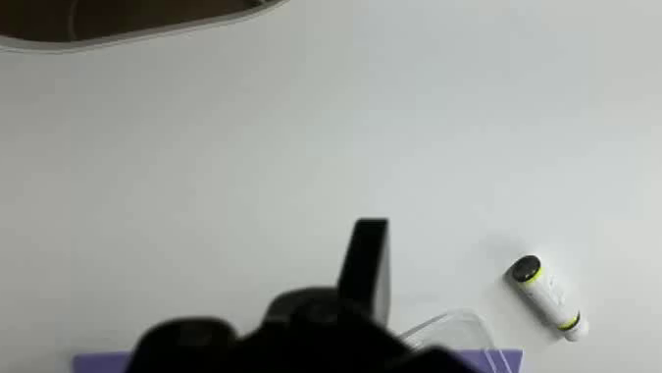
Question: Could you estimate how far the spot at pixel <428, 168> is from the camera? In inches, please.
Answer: 19.3in.

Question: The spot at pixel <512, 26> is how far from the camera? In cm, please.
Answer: 45.2cm.

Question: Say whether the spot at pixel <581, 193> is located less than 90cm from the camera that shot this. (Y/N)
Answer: Y.

